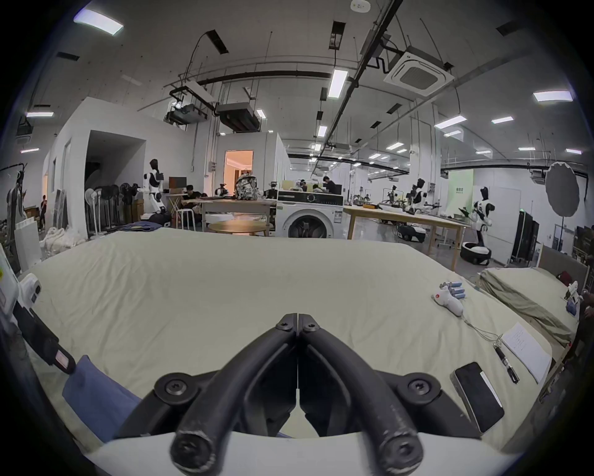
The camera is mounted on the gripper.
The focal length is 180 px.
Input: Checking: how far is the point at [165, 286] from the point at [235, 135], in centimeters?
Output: 692.2 centimeters
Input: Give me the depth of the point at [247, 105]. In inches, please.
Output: 162.5 inches
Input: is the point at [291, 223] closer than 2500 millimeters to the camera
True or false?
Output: true
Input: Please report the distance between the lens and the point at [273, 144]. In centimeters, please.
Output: 584.0 centimeters
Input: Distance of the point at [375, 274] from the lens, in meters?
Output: 0.614 meters
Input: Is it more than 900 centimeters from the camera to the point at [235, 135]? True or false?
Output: false
